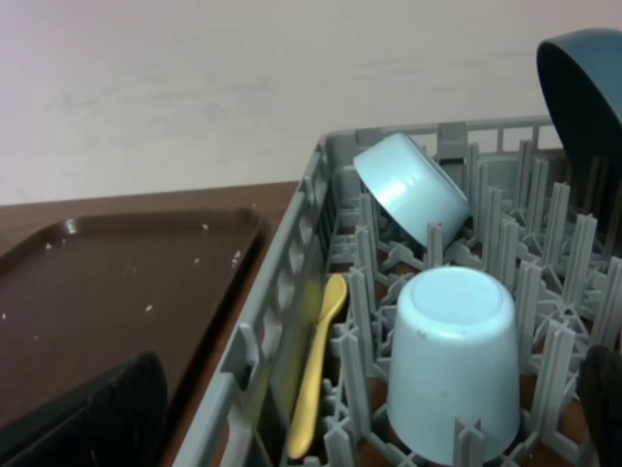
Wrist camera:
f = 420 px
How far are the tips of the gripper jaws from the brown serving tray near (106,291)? 0.417 metres
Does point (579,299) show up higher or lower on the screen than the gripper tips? higher
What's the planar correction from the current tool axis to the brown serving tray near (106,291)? left by 0.261 metres; down by 0.158 metres
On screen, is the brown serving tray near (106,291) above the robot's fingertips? yes
